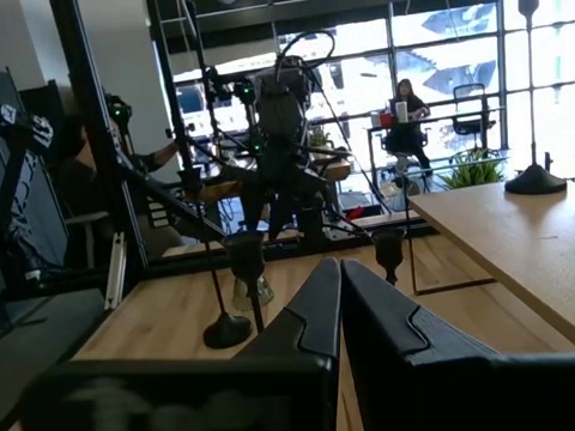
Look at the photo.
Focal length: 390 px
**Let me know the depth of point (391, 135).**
About 394 centimeters.

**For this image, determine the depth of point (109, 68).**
About 377 centimeters.

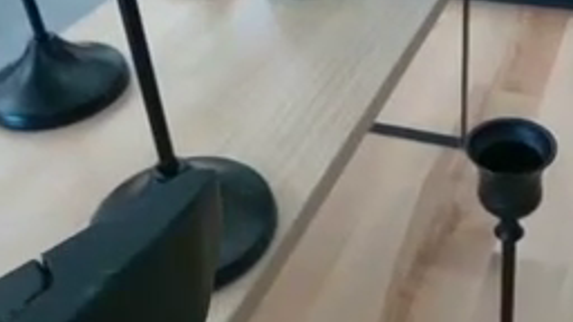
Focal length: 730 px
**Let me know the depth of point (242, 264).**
About 25 centimeters.

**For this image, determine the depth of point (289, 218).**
About 27 centimeters.

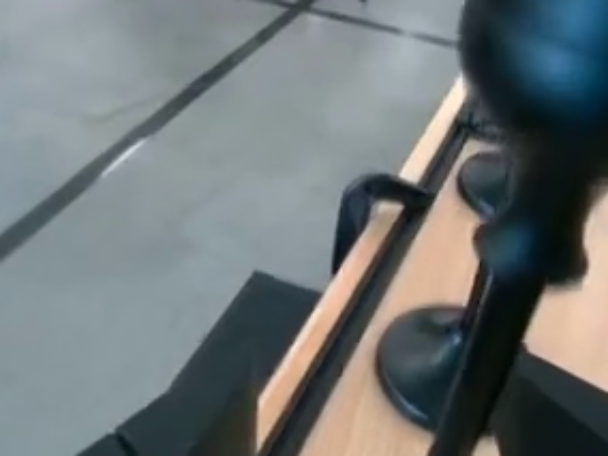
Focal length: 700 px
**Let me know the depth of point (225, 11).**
About 300 centimeters.

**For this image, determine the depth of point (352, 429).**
About 27 centimeters.

